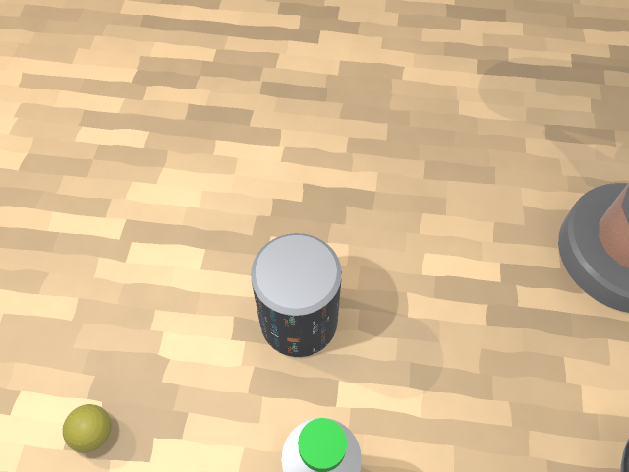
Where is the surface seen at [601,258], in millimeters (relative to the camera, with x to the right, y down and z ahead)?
(274, 21, 590)

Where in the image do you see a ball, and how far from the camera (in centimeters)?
(86, 429), 50.8 centimeters

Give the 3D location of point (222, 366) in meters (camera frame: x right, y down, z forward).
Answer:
(-0.085, 0.121, 0.574)

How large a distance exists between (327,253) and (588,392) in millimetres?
275

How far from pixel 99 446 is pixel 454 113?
512 mm

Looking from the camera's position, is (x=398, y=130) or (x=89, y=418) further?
(x=398, y=130)

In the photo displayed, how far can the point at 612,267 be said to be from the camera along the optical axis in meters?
0.585

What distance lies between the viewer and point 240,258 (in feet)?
2.065

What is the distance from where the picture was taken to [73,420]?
511 mm

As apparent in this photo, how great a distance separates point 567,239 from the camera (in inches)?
23.96

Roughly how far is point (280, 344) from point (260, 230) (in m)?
0.140

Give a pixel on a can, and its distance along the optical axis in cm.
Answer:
(297,293), 49.0 cm

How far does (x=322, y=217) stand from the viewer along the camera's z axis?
65.3 centimetres

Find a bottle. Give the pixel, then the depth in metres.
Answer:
(321, 447), 0.377 metres

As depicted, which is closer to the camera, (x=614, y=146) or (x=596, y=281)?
(x=596, y=281)

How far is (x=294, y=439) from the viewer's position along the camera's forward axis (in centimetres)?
41.4

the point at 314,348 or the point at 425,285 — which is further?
the point at 425,285

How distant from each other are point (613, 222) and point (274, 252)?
317mm

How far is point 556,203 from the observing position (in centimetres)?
66.2

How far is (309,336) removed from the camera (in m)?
0.531
